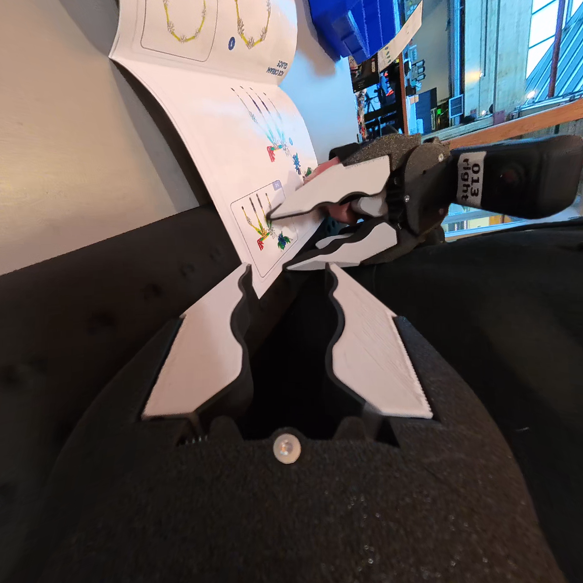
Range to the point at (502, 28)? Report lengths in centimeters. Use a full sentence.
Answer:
The point at (502, 28) lies at roughly 468.7 centimeters from the camera.
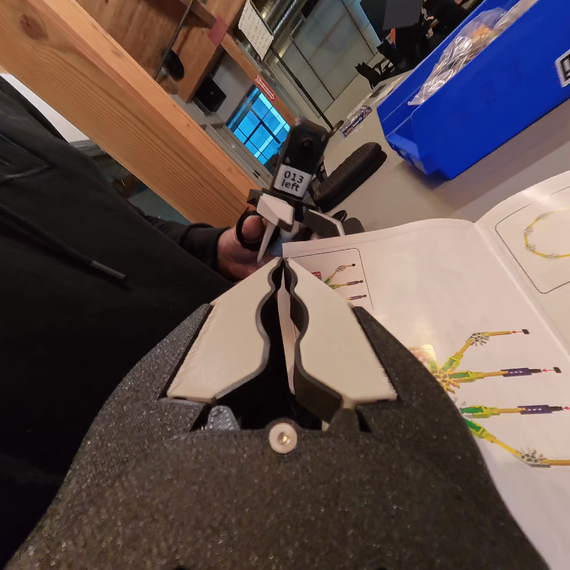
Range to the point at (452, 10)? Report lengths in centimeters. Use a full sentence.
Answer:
The point at (452, 10) lies at roughly 177.8 centimeters from the camera.
